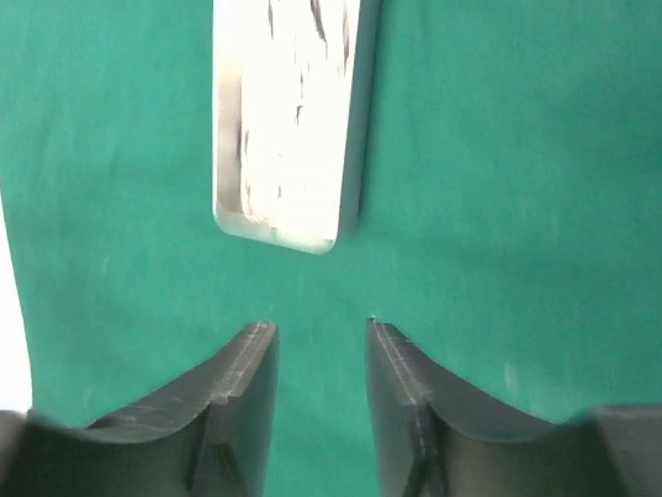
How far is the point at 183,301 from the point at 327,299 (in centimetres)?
12.7

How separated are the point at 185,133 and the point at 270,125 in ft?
0.26

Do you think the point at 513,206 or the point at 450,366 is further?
the point at 450,366

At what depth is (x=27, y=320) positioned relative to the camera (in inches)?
18.76

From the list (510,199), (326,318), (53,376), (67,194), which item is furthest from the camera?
(53,376)

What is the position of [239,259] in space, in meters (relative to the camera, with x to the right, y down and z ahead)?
(-0.063, 0.008, 0.337)

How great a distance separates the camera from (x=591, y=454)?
1.34 inches

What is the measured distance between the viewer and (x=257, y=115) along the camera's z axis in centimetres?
29.2

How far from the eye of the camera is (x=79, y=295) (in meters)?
0.43

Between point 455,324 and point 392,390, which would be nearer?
point 392,390

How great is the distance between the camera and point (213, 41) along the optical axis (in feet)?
0.99

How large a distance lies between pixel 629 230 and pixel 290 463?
0.899 feet

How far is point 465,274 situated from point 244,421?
0.20 metres

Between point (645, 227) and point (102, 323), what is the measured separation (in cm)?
40.8

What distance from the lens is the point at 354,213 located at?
0.939 feet

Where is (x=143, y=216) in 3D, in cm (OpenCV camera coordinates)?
(-14.4, -2.5, 37.0)

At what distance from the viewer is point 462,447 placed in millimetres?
54

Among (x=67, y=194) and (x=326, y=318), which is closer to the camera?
(x=326, y=318)

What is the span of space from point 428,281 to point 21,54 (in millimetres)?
371

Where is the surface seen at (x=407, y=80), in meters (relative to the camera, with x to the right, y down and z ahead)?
(0.040, -0.088, 0.259)

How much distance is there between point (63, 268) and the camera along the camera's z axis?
1.414ft

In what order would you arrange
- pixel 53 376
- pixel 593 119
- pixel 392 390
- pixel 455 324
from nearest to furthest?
pixel 392 390, pixel 593 119, pixel 455 324, pixel 53 376

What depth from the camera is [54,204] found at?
1.362 ft
